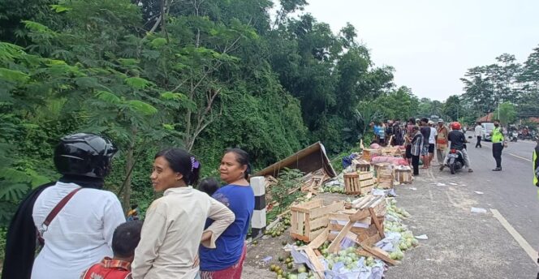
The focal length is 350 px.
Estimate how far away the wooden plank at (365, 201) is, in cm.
535.2
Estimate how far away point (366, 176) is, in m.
8.344
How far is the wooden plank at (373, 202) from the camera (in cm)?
526.2
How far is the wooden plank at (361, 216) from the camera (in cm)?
479.3
